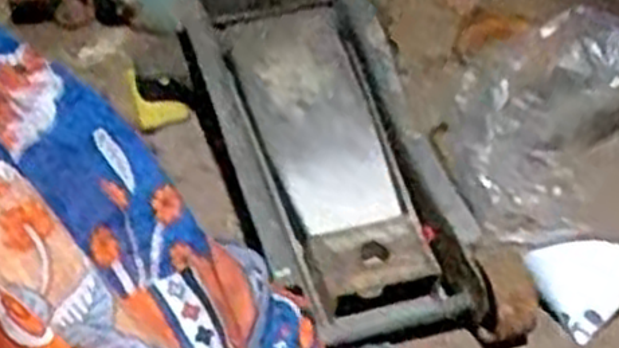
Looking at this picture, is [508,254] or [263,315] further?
[508,254]

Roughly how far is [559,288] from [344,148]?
269mm

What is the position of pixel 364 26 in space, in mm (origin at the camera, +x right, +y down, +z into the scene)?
(63, -169, 1204)

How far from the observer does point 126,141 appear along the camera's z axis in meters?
0.30

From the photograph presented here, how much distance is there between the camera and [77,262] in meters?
0.24

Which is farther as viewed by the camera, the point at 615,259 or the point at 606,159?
the point at 606,159

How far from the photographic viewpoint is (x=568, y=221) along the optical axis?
114.8 cm

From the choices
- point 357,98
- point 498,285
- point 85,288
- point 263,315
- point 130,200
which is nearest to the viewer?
point 85,288

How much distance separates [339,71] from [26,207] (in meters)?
0.95

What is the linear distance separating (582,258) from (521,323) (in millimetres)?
92

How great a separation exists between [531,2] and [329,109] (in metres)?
0.44

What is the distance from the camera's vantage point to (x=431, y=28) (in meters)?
1.47

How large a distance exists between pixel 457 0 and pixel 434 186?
0.46 metres

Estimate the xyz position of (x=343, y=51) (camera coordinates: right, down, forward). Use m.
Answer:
(0.038, -0.138, 1.193)

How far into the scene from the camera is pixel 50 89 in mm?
291

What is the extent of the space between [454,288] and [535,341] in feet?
0.32

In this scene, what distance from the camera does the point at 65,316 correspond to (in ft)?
0.79

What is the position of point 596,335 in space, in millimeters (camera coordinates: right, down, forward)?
(285, 160, 1045)

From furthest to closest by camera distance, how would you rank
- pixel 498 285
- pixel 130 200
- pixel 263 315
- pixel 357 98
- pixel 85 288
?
pixel 357 98
pixel 498 285
pixel 263 315
pixel 130 200
pixel 85 288

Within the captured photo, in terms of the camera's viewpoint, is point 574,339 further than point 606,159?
No

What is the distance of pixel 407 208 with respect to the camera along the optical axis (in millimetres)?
1093

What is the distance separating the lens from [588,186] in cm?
121.7

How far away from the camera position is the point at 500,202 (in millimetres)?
1157
